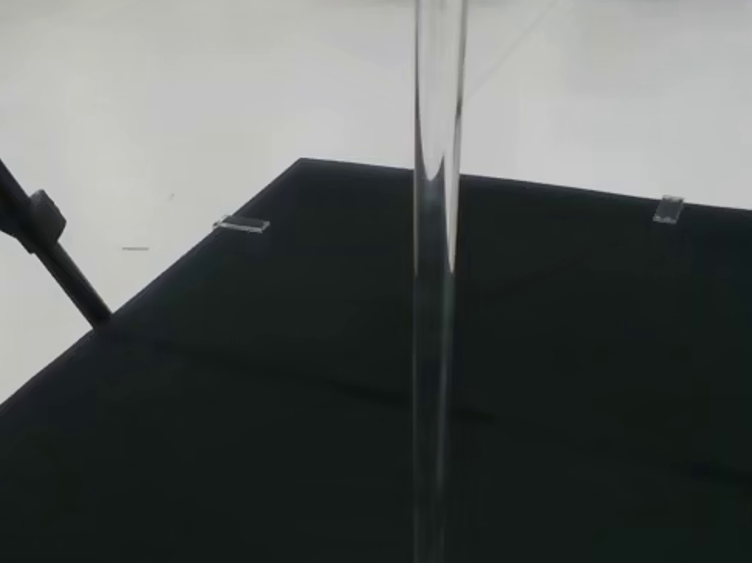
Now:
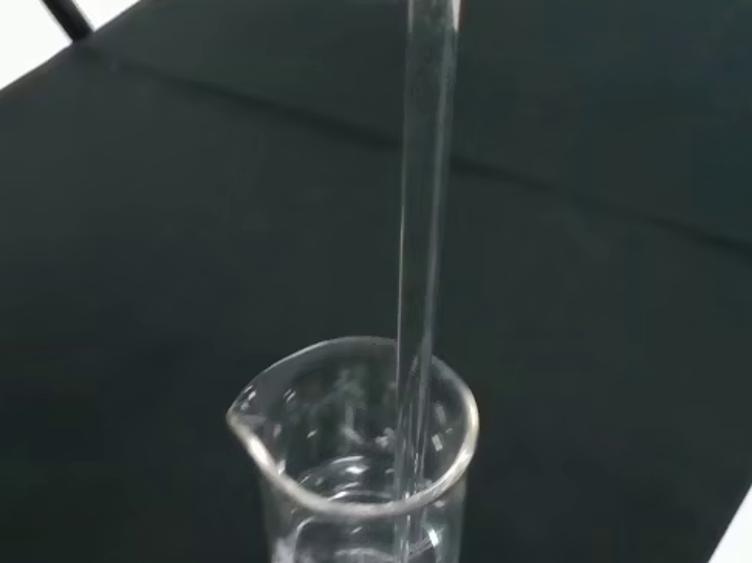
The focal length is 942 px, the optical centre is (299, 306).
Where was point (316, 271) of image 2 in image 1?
[367, 538]
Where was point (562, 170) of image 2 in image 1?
[573, 423]
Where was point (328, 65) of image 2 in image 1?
[337, 335]
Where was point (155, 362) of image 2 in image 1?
out of view
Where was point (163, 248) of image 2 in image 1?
[214, 525]
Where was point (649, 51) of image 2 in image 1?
[622, 308]
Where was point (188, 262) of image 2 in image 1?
[241, 538]
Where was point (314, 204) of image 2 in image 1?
[352, 471]
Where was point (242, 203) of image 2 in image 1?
[282, 474]
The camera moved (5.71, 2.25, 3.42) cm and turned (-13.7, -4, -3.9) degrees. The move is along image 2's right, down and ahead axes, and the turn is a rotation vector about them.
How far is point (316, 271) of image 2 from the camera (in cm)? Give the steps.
Same point in image 1: (367, 538)
Lens distortion: small
Without the rotation = (367, 538) rotated by (13.7, 4, 3.9) degrees = (423, 315)
Disparity in x = 423 - 316 = 107 px
Pixels from centre = 423 - 299 = 124 px
Depth = (focal length * move right - pixels from centre * move ahead) / disparity = (942 * 5.71 - 124 * 3.42) / 107 = (5378.82 - 424.08) / 107 = 4954.74 / 107 = 46.3 cm
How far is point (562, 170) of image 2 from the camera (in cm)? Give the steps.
Same point in image 1: (573, 423)
Lens distortion: small
Without the rotation = (573, 423) rotated by (13.7, 4, 3.9) degrees = (644, 218)
Disparity in x = 644 - 562 = 82 px
Pixels from centre = 644 - 299 = 345 px
Depth = (focal length * move right - pixels from centre * move ahead) / disparity = (942 * 5.71 - 345 * 3.42) / 82 = (5378.82 - 1179.9) / 82 = 4198.92 / 82 = 51.2 cm
